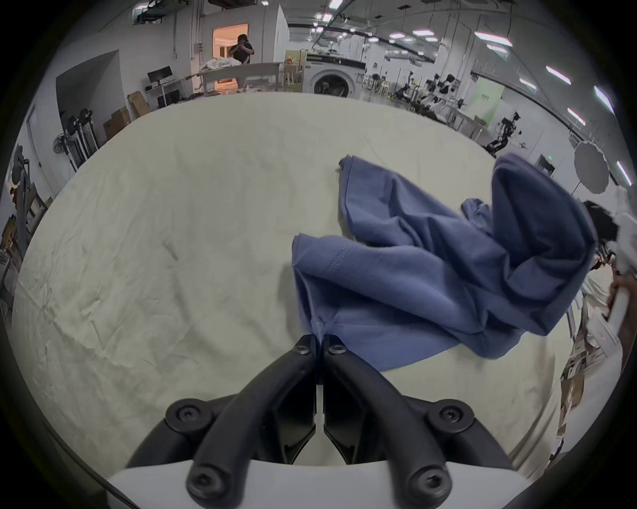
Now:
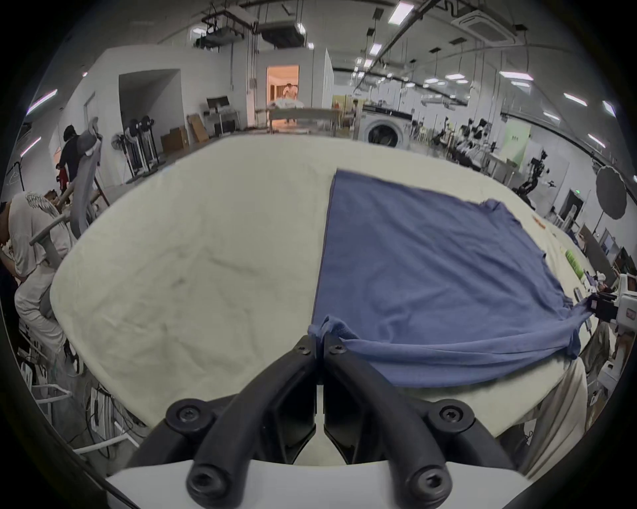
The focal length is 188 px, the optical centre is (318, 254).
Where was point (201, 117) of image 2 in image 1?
[142, 93]
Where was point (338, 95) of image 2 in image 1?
[291, 50]
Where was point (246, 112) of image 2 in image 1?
[190, 79]
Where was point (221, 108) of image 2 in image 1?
[164, 80]
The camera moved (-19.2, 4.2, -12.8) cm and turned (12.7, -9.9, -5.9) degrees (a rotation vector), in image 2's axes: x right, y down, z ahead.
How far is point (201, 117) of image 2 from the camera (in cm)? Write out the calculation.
In image 1: (142, 93)
Lens distortion: too large to triangulate
Depth by eye ≈ 367.6 cm
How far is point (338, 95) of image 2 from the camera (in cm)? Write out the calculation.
In image 1: (291, 50)
Lens distortion: too large to triangulate
Depth by eye ≈ 539.3 cm
